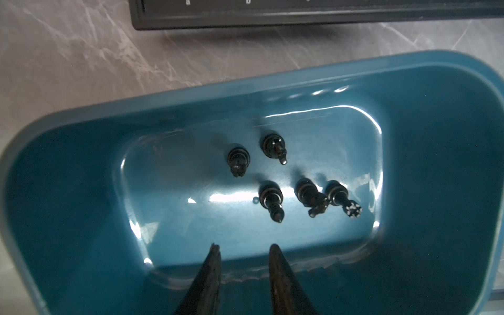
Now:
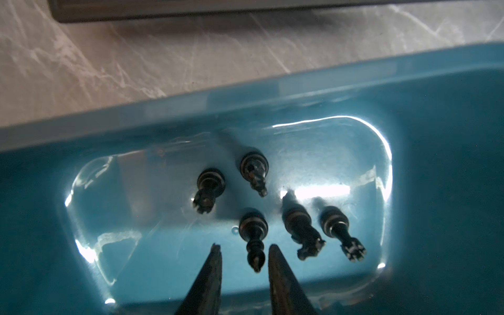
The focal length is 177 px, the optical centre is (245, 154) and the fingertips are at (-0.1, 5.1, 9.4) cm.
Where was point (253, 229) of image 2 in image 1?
[272, 196]
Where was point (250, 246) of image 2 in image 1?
[271, 207]
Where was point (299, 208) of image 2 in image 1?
[308, 181]
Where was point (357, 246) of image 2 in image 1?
[355, 205]
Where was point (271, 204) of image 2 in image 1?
[286, 177]
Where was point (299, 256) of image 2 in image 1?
[310, 214]
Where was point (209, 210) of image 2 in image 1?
[241, 175]
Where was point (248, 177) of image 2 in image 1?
[273, 148]
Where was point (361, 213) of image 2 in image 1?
[357, 186]
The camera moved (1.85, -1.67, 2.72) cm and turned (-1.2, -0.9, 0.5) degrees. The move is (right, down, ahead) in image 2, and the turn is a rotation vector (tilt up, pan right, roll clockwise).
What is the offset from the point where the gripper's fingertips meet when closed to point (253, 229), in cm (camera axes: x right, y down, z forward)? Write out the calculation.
Match in image 1: (272, 196)
Lens distortion: small
Corrected for the turn = (272, 196) rotated by (1.2, 0.9, -0.5) degrees = (275, 192)
Shift in y = 192 − 229 = -37 px
Pixels from centre = 192 − 154 = 38 px
Depth = (focal length × move down − pixels from centre × move ahead) ÷ shift = (177 × (-1.67) − 38 × 2.72) ÷ (-37) = (-295.59 − 103.36) ÷ (-37) = -398.95 ÷ (-37) = 10.8 cm
Right of the camera ≈ 0.5 cm
Down from the camera ≈ 4.3 cm
From the fingertips = (right, down, depth) − fingertips = (0.5, 4.3, 10.8) − (-0.1, 5.1, 9.4) = (0.6, -0.8, 1.4) cm
Between the fingers? no
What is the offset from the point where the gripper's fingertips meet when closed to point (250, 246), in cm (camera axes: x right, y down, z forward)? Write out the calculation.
Match in image 1: (271, 207)
Lens distortion: small
Corrected for the turn = (271, 207) rotated by (1.2, 0.9, -0.5) degrees = (274, 203)
Shift in y = 203 − 246 = -43 px
Pixels from centre = 203 − 154 = 49 px
Depth = (focal length × move down − pixels from centre × move ahead) ÷ shift = (177 × (-1.67) − 49 × 2.72) ÷ (-43) = (-295.59 − 133.28) ÷ (-43) = -428.87 ÷ (-43) = 10.0 cm
Right of the camera ≈ 0.3 cm
Down from the camera ≈ 4.9 cm
From the fingertips = (right, down, depth) − fingertips = (0.3, 4.9, 10.0) − (-0.1, 5.1, 9.4) = (0.4, -0.2, 0.6) cm
Between the fingers? maybe
